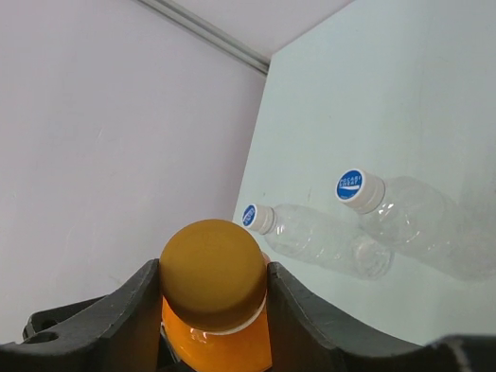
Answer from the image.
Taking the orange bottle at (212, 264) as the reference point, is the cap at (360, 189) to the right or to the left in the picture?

right

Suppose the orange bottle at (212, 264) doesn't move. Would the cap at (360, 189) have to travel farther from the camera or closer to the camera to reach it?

closer

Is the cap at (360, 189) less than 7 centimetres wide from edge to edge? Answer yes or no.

Yes

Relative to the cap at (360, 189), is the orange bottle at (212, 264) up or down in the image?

down

